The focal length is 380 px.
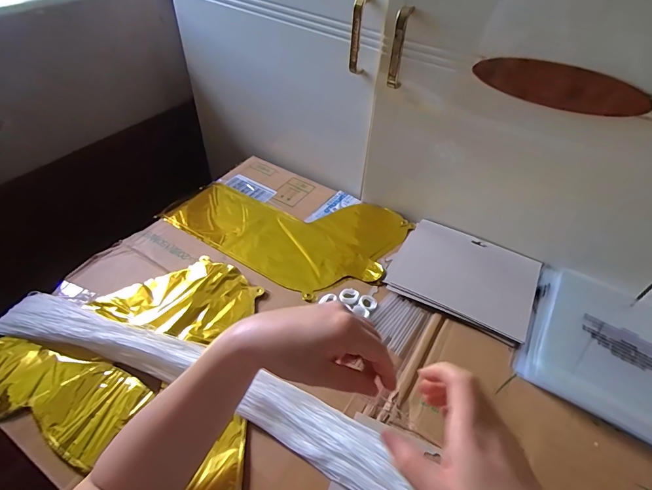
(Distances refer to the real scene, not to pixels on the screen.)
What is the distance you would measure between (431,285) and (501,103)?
305 mm

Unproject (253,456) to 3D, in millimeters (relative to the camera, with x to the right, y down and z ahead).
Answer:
(-78, 226, 403)

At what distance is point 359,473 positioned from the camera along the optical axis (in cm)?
38.7

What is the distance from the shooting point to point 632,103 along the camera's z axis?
42.2 cm

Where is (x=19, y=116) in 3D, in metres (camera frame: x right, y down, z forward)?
(-0.583, -0.243, 0.719)

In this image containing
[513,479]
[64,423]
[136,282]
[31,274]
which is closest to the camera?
[513,479]

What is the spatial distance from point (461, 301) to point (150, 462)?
0.44m

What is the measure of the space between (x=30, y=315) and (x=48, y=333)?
1.72 inches

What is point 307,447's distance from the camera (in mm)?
407

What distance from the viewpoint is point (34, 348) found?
485 mm

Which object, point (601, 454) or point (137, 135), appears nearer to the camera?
point (601, 454)

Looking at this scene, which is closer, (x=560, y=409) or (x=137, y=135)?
(x=560, y=409)

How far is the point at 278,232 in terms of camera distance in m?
0.64

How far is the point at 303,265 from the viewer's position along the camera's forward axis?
58.8cm

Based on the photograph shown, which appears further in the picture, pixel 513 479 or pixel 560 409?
pixel 560 409

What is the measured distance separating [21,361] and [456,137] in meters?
0.70

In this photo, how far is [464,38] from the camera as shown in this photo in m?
0.59

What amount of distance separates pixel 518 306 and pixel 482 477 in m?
0.38

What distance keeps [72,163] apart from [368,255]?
0.70 meters

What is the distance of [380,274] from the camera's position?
586mm

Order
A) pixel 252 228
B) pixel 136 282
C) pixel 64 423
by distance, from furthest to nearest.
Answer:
pixel 252 228 > pixel 136 282 > pixel 64 423

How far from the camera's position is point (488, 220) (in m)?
0.65

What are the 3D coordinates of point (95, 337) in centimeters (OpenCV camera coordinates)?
(-27.4, 11.0, 45.1)
